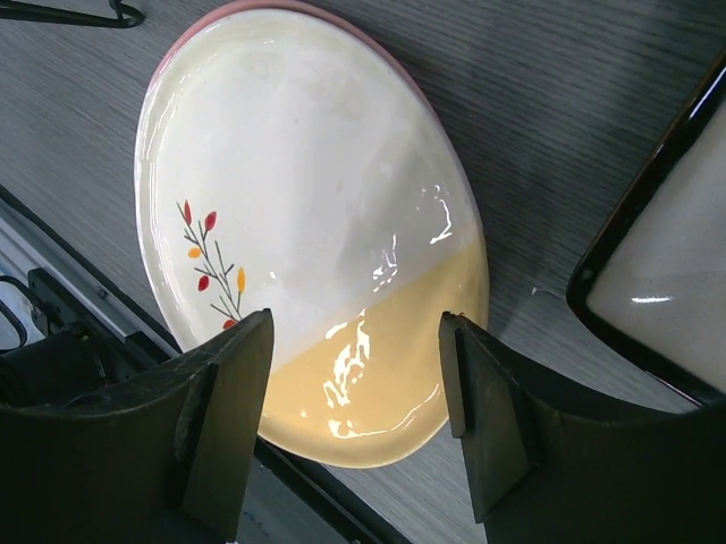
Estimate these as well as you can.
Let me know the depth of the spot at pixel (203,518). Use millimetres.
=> Its depth is about 90mm.
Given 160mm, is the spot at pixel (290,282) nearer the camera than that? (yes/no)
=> no
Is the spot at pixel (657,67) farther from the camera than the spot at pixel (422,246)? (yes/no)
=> no
